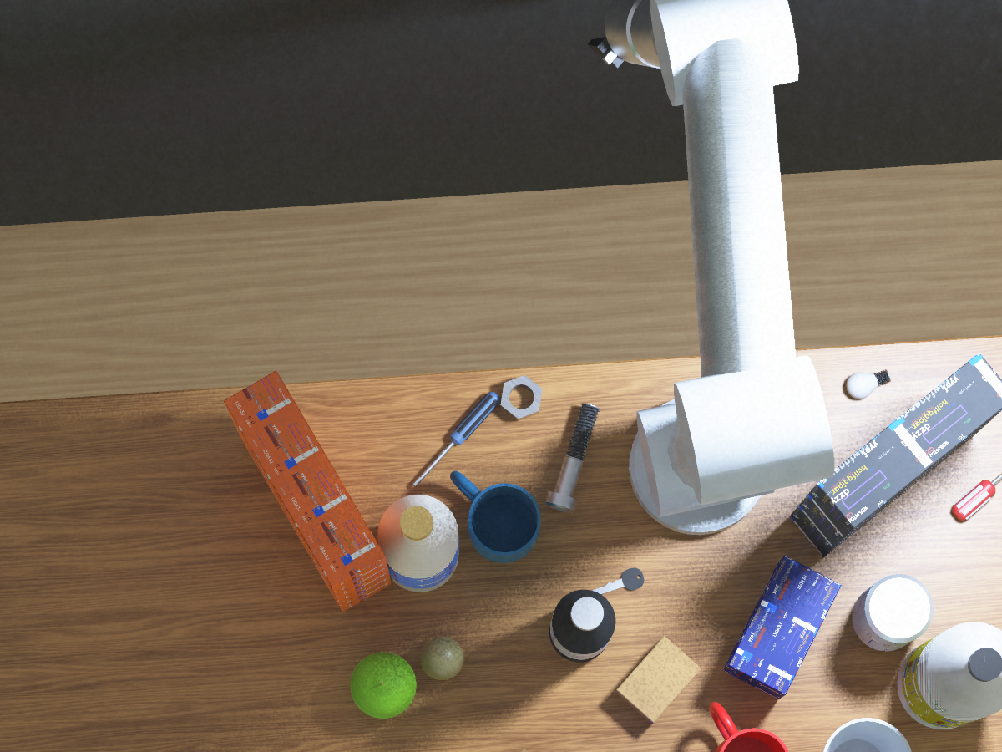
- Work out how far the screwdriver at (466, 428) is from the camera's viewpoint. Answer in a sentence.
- The screwdriver at (466, 428) sits about 3.61 metres away.
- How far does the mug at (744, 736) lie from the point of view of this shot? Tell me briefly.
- Approximately 3.57 metres.
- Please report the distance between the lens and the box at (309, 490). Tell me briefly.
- Maybe 3.32 metres.
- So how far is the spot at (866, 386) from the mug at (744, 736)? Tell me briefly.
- Around 0.37 metres.
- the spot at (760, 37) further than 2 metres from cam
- Yes.
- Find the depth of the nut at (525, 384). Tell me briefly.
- About 3.61 metres from the camera.
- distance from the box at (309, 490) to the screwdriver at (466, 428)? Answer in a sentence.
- That's roughly 0.32 metres.
